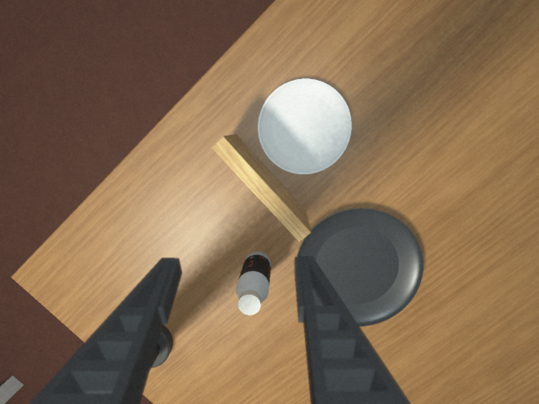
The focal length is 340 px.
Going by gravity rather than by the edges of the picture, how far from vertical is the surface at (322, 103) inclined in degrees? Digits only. 88
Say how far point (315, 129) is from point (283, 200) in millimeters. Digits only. 149
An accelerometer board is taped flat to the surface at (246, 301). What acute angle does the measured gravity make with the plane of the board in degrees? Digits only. 90
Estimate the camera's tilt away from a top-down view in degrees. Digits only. 13
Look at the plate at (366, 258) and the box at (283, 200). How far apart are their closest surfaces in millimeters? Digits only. 25
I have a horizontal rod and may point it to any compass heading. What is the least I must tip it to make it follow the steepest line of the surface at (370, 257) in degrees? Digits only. 0
